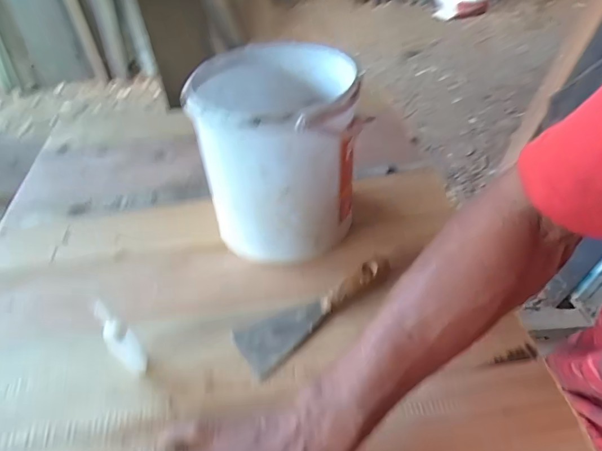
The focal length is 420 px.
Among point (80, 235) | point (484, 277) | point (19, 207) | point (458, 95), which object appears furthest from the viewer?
point (458, 95)

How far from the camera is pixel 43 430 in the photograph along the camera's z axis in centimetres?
37.4

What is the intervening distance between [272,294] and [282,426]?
16.7cm

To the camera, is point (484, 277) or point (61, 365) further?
point (61, 365)

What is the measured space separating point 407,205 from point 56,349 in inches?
17.63

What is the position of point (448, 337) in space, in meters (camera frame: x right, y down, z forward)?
(0.108, 0.081, 0.307)

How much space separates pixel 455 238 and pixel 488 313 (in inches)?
2.34

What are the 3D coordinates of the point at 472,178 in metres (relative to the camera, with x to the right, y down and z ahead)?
(0.779, -0.214, 1.925)

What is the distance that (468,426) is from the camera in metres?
0.36

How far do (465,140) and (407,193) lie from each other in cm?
175.1

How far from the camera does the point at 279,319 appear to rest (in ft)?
1.44

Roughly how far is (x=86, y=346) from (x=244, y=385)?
0.570 feet

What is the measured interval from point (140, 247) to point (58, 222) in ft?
0.47

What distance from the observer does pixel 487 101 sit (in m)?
2.44

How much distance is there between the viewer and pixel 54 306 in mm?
473

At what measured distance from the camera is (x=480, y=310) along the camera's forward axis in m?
0.31

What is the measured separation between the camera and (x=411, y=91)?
2.66 metres

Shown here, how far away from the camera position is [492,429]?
35.9 centimetres

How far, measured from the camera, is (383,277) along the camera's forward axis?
467 mm

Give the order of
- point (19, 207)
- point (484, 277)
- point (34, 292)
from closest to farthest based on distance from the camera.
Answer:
point (484, 277) < point (34, 292) < point (19, 207)

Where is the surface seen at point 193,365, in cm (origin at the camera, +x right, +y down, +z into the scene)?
(-10.5, 13.7, 41.4)

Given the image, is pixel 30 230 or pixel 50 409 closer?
pixel 50 409

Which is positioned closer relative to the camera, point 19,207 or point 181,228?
point 181,228
